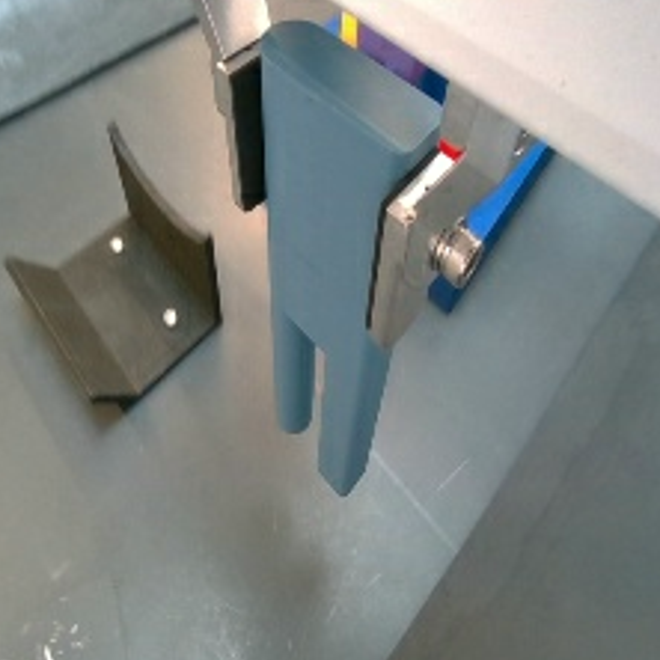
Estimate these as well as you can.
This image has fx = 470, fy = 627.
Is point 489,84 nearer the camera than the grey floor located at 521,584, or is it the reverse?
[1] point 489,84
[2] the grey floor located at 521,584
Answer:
1
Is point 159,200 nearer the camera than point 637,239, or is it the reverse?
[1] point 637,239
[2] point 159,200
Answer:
2
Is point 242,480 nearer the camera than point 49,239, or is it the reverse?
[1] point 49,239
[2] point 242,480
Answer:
2
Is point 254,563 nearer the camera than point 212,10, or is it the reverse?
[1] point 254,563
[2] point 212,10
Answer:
2
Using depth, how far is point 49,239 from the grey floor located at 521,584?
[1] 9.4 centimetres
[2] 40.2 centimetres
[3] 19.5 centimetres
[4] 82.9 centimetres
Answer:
2
